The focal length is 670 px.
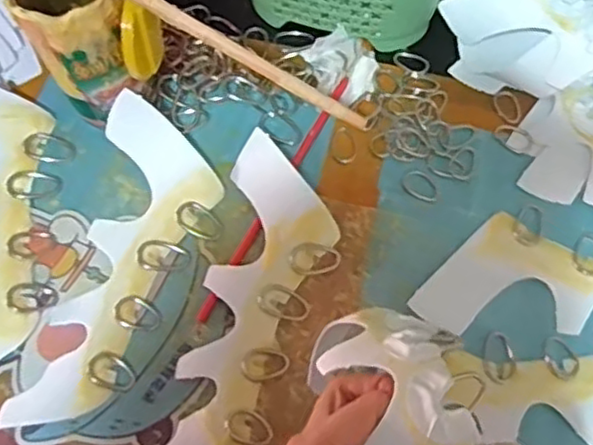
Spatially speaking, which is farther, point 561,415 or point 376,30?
point 376,30

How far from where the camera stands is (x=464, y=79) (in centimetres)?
51.0

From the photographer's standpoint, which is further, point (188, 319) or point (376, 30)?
point (376, 30)

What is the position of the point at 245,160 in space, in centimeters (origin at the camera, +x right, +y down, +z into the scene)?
(-3.5, -4.5, 48.6)

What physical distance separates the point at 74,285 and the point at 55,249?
0.03m

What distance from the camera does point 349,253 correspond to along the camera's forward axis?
0.46m

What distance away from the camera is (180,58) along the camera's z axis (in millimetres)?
517

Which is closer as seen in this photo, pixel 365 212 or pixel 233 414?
pixel 233 414

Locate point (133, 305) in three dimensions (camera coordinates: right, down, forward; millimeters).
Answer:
(-103, 53, 447)

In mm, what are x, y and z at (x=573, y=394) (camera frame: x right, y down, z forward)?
(175, 108, 407)

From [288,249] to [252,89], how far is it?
0.14 m

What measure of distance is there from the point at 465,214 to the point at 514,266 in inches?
1.98

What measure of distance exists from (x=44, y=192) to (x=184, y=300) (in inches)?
5.20

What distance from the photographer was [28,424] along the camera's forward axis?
0.42 meters

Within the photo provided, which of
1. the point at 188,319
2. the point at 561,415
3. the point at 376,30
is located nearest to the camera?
the point at 561,415

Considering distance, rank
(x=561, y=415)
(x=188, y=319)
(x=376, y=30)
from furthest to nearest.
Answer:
(x=376, y=30) > (x=188, y=319) > (x=561, y=415)

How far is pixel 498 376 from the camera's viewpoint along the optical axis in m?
0.42

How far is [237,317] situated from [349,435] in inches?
5.93

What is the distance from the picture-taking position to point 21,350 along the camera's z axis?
1.449 ft

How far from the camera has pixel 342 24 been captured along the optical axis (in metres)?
0.51

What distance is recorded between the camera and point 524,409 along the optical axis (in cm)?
40.7

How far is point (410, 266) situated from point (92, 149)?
0.807 feet

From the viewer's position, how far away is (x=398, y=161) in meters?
0.48
